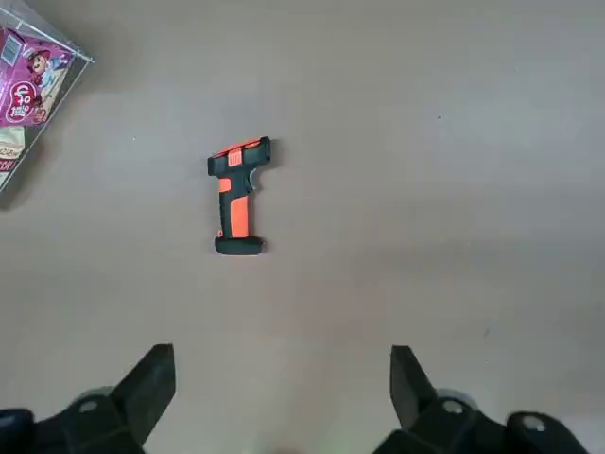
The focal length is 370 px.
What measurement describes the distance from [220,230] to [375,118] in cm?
32.3

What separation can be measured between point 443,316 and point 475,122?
339mm

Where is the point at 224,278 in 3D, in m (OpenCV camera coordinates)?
(-0.142, 0.082, 0.655)

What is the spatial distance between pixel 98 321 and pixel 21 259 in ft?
0.57

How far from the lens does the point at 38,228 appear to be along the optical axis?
2.116 ft

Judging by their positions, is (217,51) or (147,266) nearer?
(217,51)

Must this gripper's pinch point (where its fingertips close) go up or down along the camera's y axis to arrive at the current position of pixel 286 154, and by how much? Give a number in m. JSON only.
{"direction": "up", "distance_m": 0.181}

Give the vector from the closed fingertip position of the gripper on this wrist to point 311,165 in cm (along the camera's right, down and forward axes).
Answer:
(2.1, -16.2, 46.3)

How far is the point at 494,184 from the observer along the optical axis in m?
0.62

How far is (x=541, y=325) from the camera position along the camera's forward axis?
0.66 meters

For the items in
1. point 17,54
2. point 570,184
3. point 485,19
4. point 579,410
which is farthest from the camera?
point 579,410

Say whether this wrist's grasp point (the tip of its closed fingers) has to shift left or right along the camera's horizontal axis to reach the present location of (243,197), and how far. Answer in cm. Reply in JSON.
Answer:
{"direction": "left", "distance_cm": 8.8}

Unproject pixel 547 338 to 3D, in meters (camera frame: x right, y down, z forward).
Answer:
(0.444, 0.193, 0.662)

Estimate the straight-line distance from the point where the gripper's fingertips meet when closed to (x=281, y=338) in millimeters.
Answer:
535

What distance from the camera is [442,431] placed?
0.282 ft

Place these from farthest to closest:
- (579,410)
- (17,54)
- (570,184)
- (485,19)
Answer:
(579,410) > (570,184) > (485,19) > (17,54)

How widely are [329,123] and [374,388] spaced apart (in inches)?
19.17

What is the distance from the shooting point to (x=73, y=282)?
66.1 cm

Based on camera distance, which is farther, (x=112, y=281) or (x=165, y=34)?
(x=112, y=281)

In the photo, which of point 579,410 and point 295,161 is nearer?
point 295,161

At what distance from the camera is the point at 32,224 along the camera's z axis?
2.112 feet

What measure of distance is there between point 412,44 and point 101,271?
65.9 centimetres

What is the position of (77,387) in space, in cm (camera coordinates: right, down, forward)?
(-43.2, 29.6, 69.4)

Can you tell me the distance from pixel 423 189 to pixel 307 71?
275 mm

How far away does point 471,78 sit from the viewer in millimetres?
591

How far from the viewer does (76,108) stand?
0.61 meters

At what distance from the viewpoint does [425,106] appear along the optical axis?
60.0 cm
